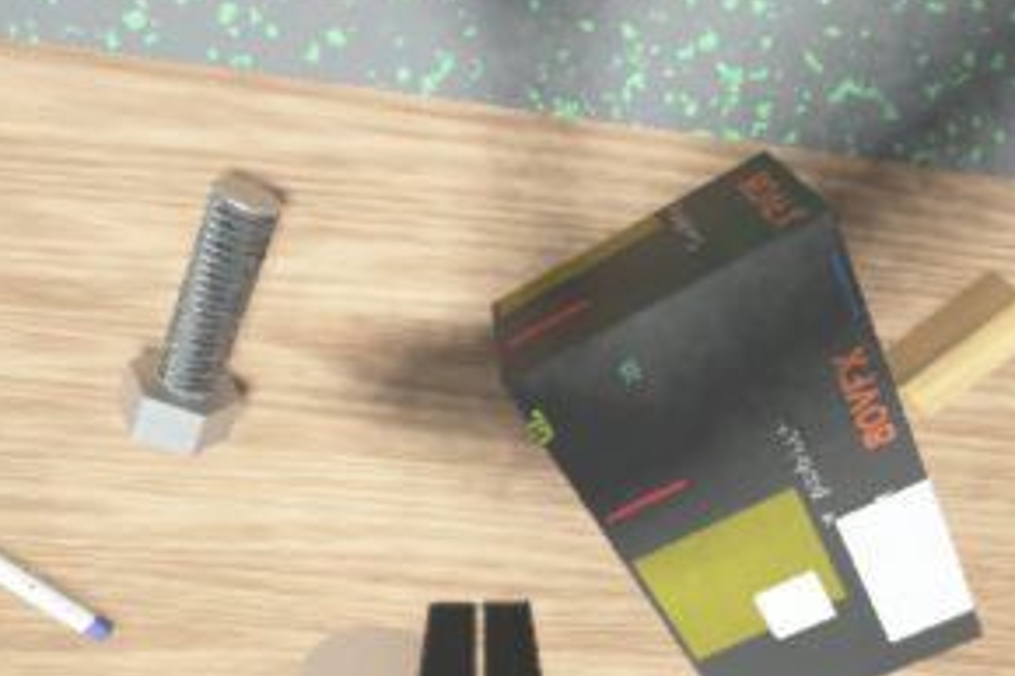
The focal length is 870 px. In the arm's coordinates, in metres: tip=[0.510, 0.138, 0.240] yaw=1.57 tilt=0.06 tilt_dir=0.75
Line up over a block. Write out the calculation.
Block: pixel (964, 341)
Where the gripper would land: (457, 289)
Gap right in the picture ≈ 0.163 m
Gap up in the picture ≈ -0.013 m
Picture right, in the arm's axes = (cos(yaw), sin(yaw)) = (cos(1.57), sin(1.57)) = (0.001, 1.000)
Picture up, in the arm's axes = (-sin(yaw), cos(yaw)) = (-1.000, 0.001)
Move = gap right · picture right + gap up · picture up = 0.163 · (0.001, 1.000) + (-0.013) · (-1.000, 0.001) = (0.013, 0.163) m
New position = tip + move = (0.510, 0.138) + (0.013, 0.163) = (0.523, 0.301) m
Length of the move = √(0.013² + 0.163²) = 0.164 m
Lined up to begin with (within 0.02 m)? 0.164 ≥ 0.02, so no
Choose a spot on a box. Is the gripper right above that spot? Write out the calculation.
Box: pixel (743, 443)
Where the gripper would land: (457, 289)
Gap right in the picture ≈ 0.083 m
Gap up in the picture ≈ -0.027 m
Picture right, in the arm's axes = (cos(yaw), sin(yaw)) = (cos(1.57), sin(1.57)) = (0.001, 1.000)
Picture up, in the arm's axes = (-sin(yaw), cos(yaw)) = (-1.000, 0.001)
Move = gap right · picture right + gap up · picture up = 0.083 · (0.001, 1.000) + (-0.027) · (-1.000, 0.001) = (0.027, 0.083) m
New position = tip + move = (0.510, 0.138) + (0.027, 0.083) = (0.537, 0.221) m
Length of the move = √(0.027² + 0.083²) = 0.087 m
Lined up (within 0.02 m)? 0.087 ≥ 0.02, so no
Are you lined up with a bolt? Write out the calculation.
Bolt: pixel (204, 327)
Where the gripper would land: (457, 289)
Gap right in the picture ≈ -0.074 m
Gap up in the picture ≈ 0.000 m
Picture right, in the arm's axes = (cos(yaw), sin(yaw)) = (cos(1.57), sin(1.57)) = (0.001, 1.000)
Picture up, in the arm's axes = (-sin(yaw), cos(yaw)) = (-1.000, 0.001)
Move = gap right · picture right + gap up · picture up = -0.074 · (0.001, 1.000) + 0.000 · (-1.000, 0.001) = (0.000, -0.074) m
New position = tip + move = (0.510, 0.138) + (0.000, -0.074) = (0.510, 0.064) m
Length of the move = √(0.000² + (-0.074)²) = 0.074 m
Lined up (within 0.02 m)? 0.074 ≥ 0.02, so no
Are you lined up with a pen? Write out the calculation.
Pen: pixel (1, 569)
Where the gripper would land: (457, 289)
Gap right in the picture ≈ -0.171 m
Gap up in the picture ≈ -0.103 m
Picture right, in the arm's axes = (cos(yaw), sin(yaw)) = (cos(1.57), sin(1.57)) = (0.001, 1.000)
Picture up, in the arm's axes = (-sin(yaw), cos(yaw)) = (-1.000, 0.001)
Move = gap right · picture right + gap up · picture up = -0.171 · (0.001, 1.000) + (-0.103) · (-1.000, 0.001) = (0.103, -0.171) m
New position = tip + move = (0.510, 0.138) + (0.103, -0.171) = (0.613, -0.033) m
Length of the move = √(0.103² + (-0.171)²) = 0.200 m
Lined up (within 0.02 m)? 0.200 ≥ 0.02, so no
